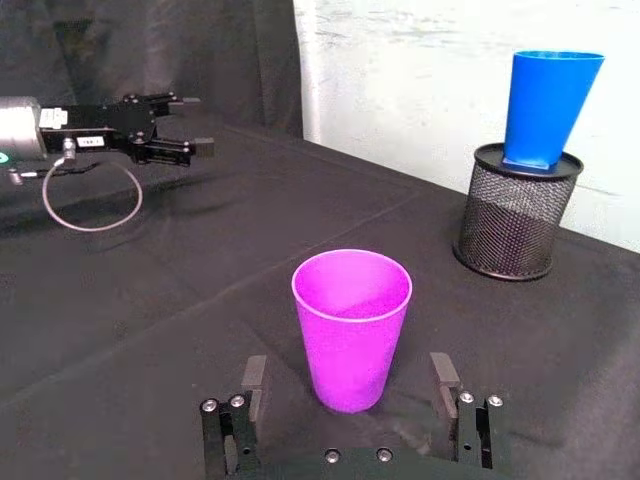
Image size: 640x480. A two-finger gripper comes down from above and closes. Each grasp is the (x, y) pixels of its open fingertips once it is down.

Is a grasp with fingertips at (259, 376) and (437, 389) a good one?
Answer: No

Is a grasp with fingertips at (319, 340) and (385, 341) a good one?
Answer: No

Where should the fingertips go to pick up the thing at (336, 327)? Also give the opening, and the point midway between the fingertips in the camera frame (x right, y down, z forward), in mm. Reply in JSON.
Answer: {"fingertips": [[275, 316], [425, 324]], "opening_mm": 85, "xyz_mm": [17, 46, 224]}

